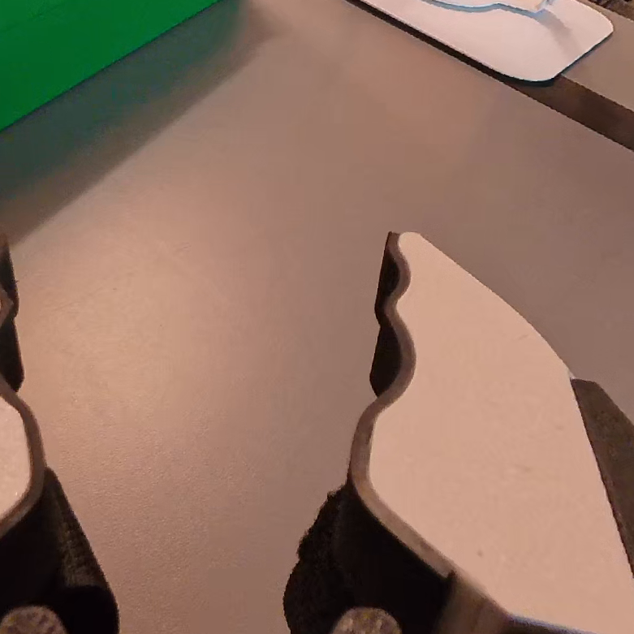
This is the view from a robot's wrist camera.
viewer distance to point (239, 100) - 335 mm
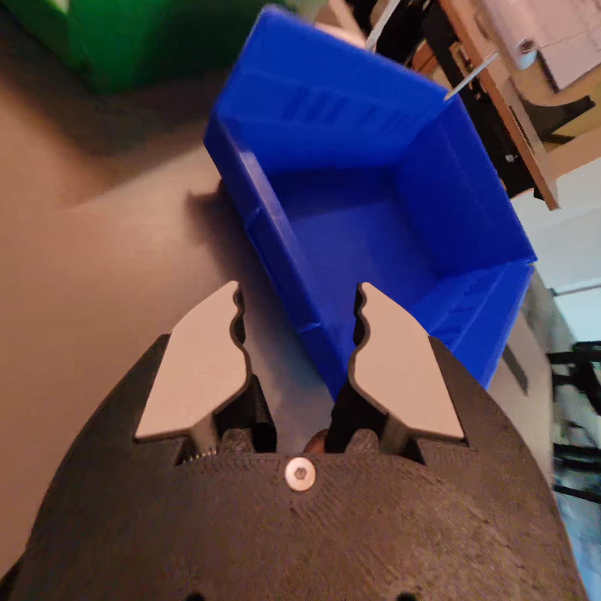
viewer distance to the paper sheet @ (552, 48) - 262 mm
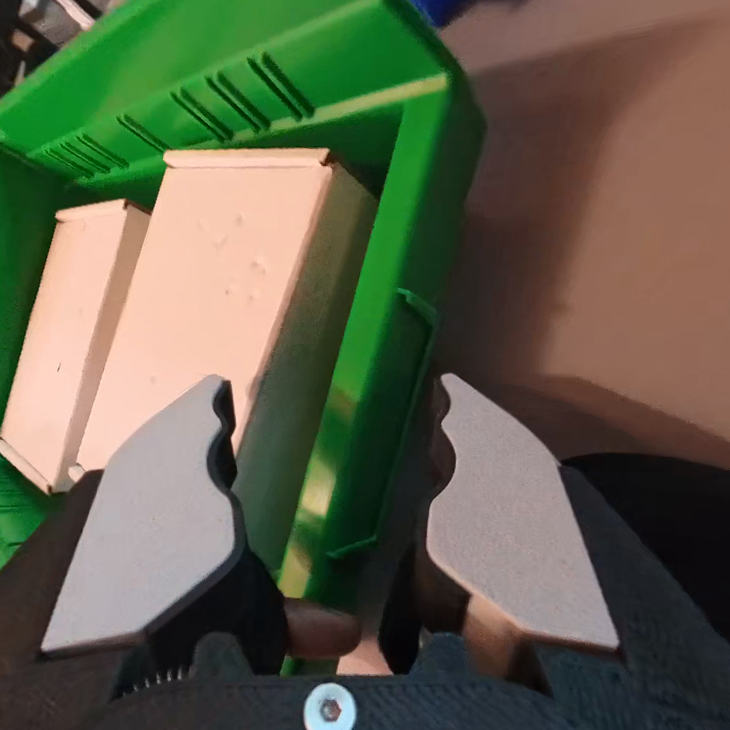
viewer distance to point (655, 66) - 155 mm
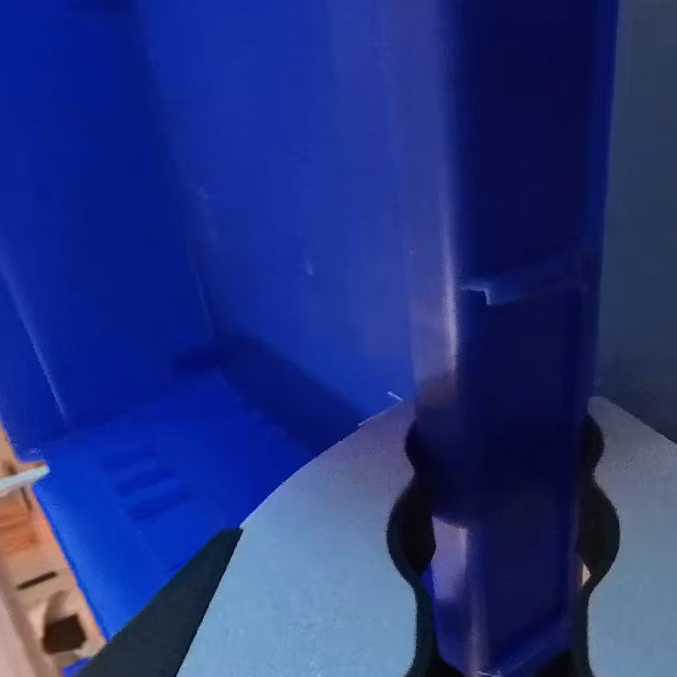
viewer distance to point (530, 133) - 87 mm
